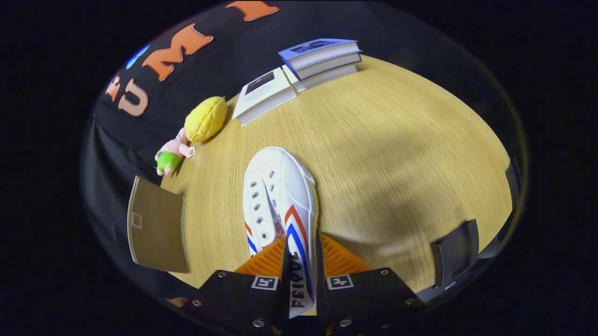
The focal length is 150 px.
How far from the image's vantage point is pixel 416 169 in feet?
0.46

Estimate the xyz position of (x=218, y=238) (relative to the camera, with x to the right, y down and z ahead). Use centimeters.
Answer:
(-15.1, 13.1, 22.1)

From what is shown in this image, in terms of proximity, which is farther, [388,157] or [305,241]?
[388,157]

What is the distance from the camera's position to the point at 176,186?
0.42m

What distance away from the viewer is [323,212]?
0.17m

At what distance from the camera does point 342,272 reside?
7.9 cm

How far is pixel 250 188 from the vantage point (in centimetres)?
17.4

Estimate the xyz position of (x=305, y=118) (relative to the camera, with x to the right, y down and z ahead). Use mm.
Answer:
(4, -114, 257)

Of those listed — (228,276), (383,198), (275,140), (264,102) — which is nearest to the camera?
(228,276)

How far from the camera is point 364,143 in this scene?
0.18 metres

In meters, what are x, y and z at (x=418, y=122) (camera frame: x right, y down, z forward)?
(0.162, -0.084, 0.159)

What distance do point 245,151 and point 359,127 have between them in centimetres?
21.4

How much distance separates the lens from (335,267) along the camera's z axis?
0.284 ft

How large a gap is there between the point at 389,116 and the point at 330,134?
0.316 feet

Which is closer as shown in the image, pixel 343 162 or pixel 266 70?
pixel 343 162

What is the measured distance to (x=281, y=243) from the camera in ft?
0.41

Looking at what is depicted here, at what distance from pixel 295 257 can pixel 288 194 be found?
0.225 feet

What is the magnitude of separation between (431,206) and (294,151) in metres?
0.20

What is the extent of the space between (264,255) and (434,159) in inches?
8.33

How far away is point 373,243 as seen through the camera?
0.420 ft

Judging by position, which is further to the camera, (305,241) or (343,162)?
(343,162)

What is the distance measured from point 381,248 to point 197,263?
0.35m

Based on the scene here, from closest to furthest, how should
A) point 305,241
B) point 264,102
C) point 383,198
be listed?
point 305,241
point 383,198
point 264,102
